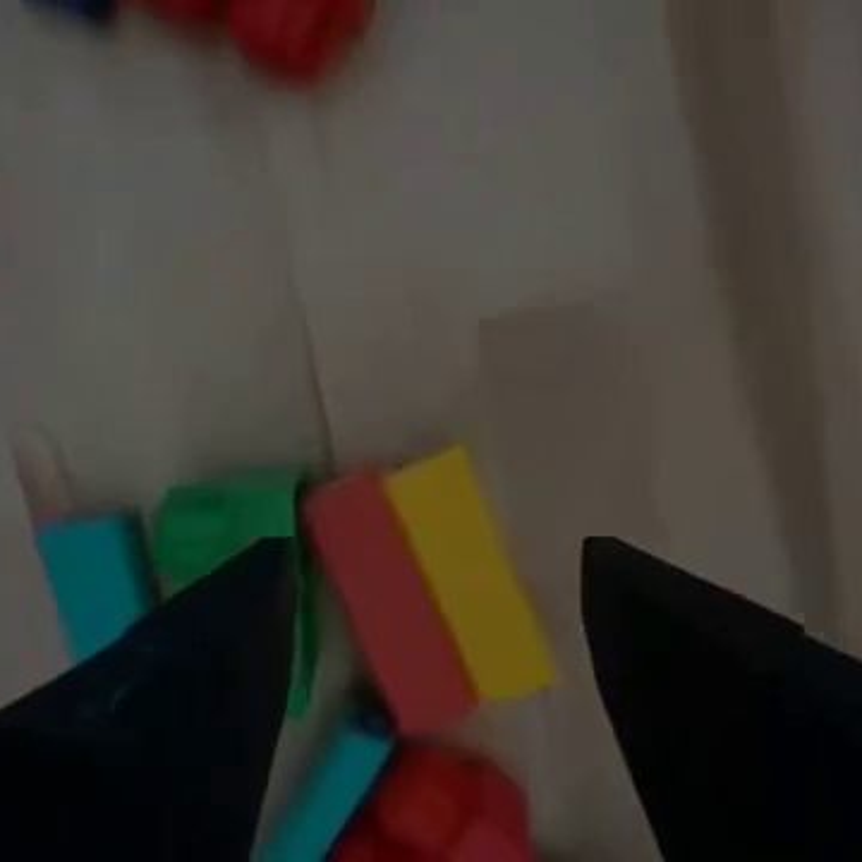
Prompt: tool tip to the red block located at x=398, y=623, in tool frame
Response: 0 in to the left, 3 in down and 4 in forward in the gripper frame.

Prompt: Quick one: fingertip distance to the yellow block located at x=436, y=492?
Response: 4 in.

Prompt: how far is the green block located at x=238, y=511 off the gripper centerline, left or right?
Response: Around 2 in to the left.

Prompt: If you want to line up with the teal block located at x=89, y=549, is it a left or a right move?
Response: The answer is left.

Prompt: How far forward, along the gripper's axis, is the teal block located at x=89, y=549 from the tips of the jaws?
Response: 4 in more.

